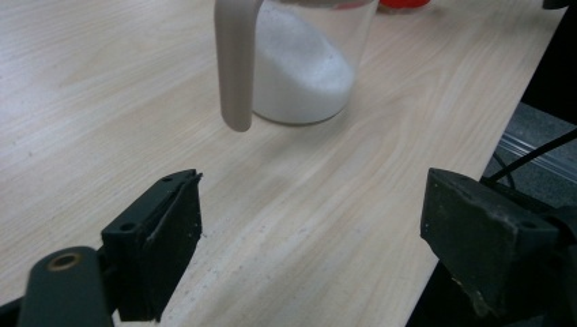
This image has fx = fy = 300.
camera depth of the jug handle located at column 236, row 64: 122mm.
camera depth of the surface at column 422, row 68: 240mm.
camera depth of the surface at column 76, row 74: 200mm.
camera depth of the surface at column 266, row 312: 122mm.
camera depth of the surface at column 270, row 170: 165mm.
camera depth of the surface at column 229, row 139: 177mm.
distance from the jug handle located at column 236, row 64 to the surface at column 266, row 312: 103mm.
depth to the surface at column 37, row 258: 127mm.
